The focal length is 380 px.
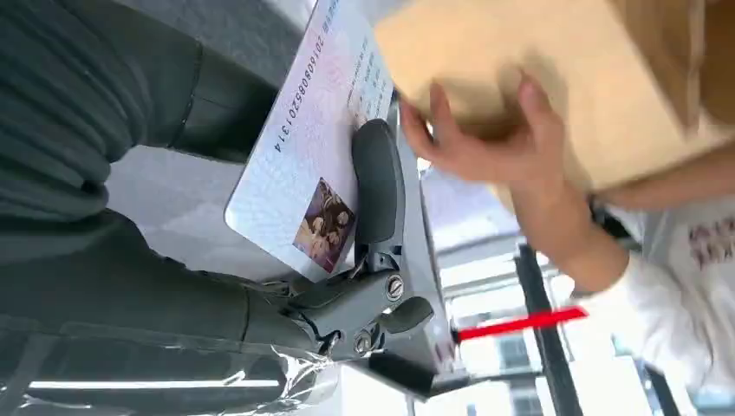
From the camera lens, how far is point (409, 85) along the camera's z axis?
0.284 m

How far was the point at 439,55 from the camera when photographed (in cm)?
25.7
